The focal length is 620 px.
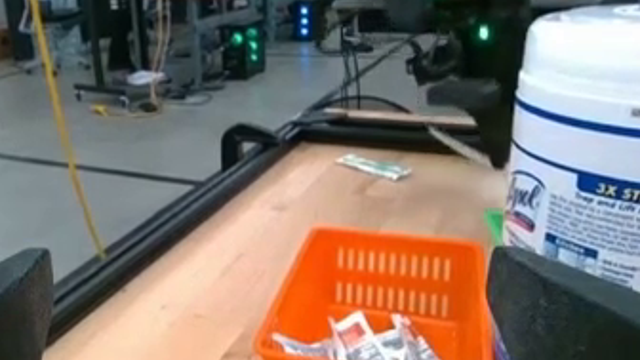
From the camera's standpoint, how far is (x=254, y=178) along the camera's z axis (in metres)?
0.669

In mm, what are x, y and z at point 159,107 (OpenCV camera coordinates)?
(-934, -418, 3461)

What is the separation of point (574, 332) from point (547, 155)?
0.443 ft

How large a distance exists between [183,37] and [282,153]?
10.949 ft

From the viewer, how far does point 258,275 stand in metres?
0.486

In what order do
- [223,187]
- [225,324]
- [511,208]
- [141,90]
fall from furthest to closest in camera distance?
1. [141,90]
2. [223,187]
3. [225,324]
4. [511,208]

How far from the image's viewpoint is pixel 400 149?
29.48 inches

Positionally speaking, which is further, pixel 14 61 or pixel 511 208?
pixel 14 61

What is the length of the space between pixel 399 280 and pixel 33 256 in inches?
13.42

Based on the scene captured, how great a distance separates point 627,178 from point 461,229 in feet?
1.194

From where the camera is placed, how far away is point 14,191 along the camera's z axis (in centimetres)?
232.0

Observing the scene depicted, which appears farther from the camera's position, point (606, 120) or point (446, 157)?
point (446, 157)

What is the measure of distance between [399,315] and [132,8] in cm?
373.0

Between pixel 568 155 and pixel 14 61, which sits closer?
pixel 568 155

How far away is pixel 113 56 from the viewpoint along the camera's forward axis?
12.547ft

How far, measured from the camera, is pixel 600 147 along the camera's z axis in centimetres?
20.5

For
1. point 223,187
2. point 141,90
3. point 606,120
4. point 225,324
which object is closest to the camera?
point 606,120

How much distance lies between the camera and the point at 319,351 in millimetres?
360

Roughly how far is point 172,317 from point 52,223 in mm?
1812

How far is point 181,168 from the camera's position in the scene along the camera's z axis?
250.8 cm

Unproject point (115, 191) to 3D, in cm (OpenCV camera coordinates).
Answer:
(-79.8, 4.6, 231.1)

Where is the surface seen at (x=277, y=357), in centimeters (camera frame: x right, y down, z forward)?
(-2.3, 8.8, 31.1)

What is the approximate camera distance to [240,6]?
430.4 centimetres
